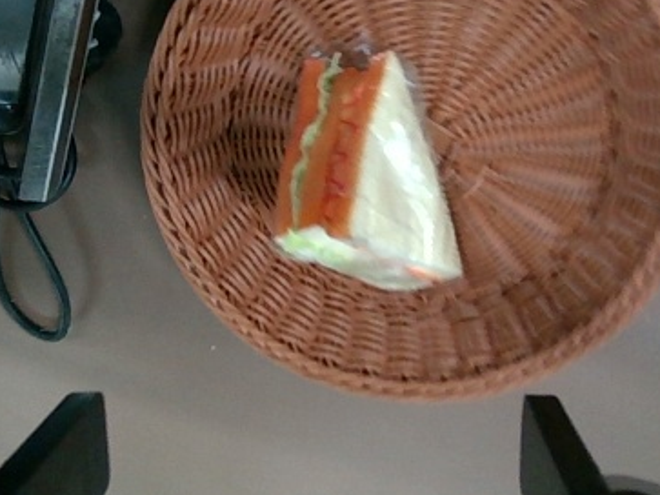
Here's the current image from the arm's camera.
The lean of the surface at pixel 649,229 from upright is 26°.
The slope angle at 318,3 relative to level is 7°.
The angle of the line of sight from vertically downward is 26°.
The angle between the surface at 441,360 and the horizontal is 60°.
